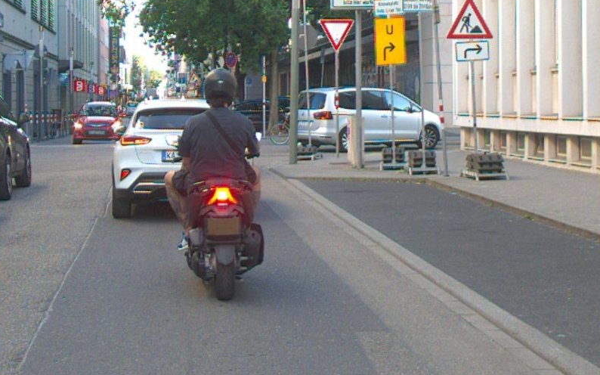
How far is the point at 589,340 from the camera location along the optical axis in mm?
7944

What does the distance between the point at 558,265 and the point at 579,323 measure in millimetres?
2760

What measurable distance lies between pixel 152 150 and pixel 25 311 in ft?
20.9

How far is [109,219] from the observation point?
15517 mm

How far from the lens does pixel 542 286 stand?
10.1 metres

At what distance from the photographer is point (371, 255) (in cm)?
1242

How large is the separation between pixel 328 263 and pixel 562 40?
1161 cm

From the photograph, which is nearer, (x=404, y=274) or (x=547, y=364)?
(x=547, y=364)

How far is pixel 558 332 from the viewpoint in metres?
8.23

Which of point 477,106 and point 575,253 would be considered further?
point 477,106

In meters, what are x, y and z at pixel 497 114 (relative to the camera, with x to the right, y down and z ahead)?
(4.30, -1.53, 26.79)

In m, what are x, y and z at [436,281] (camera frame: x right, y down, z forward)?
(1.18, 0.77, 10.76)

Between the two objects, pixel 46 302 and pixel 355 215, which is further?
pixel 355 215

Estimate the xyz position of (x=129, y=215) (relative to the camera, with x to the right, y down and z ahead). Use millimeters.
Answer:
(-2169, 346, 15481)

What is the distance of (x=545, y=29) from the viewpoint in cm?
2328

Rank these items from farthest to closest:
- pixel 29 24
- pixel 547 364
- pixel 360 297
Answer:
pixel 29 24 > pixel 360 297 > pixel 547 364

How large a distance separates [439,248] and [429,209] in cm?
417

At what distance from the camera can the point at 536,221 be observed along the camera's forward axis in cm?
1492

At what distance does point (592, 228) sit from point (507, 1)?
43.3 feet

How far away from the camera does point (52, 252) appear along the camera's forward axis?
12.1 m

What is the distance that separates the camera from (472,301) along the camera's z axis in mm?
9676

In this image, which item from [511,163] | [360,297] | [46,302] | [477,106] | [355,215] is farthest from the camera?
[477,106]

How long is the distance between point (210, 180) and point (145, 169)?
18.0 ft
